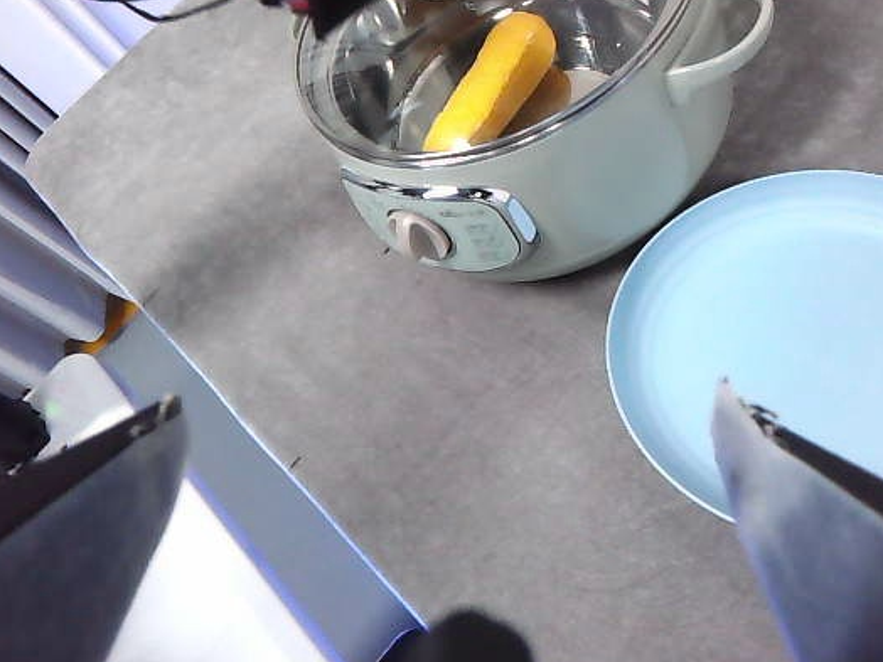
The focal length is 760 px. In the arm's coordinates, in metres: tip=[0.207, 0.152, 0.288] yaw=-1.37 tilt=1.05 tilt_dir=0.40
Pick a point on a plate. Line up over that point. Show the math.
Plate: at (823, 290)
Going straight down, the gripper lands: below the image
Error right in the image ≈ 0.116 m
Error up in the image ≈ 0.171 m
Image right, in the arm's axes = (cos(yaw), sin(yaw)) = (cos(-1.37), sin(-1.37)) = (0.199, -0.980)
Image up, in the arm's axes = (-sin(yaw), cos(yaw)) = (0.980, 0.199)
Move = error right × image right + error up × image up = 0.116 × (0.199, -0.980) + 0.171 × (0.980, 0.199) = (0.191, -0.080) m
New position = tip + move = (0.207, 0.152) + (0.191, -0.080) = (0.398, 0.072) m
Length of the move = √(0.191² + (-0.080)²) = 0.207 m
Already lined up (within 0.02 m)? 0.207 ≥ 0.02, so no
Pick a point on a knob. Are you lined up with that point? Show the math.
Knob: at (418, 238)
Going straight down, the gripper lands: below the image
Error right in the image ≈ -0.082 m
Error up in the image ≈ 0.200 m
Image right, in the arm's axes = (cos(yaw), sin(yaw)) = (cos(-1.37), sin(-1.37)) = (0.199, -0.980)
Image up, in the arm's axes = (-sin(yaw), cos(yaw)) = (0.980, 0.199)
Move = error right × image right + error up × image up = -0.082 × (0.199, -0.980) + 0.200 × (0.980, 0.199) = (0.180, 0.120) m
New position = tip + move = (0.207, 0.152) + (0.180, 0.120) = (0.387, 0.272) m
Length of the move = √(0.180² + 0.120²) = 0.216 m
Lined up (within 0.02 m)? 0.216 ≥ 0.02, so no
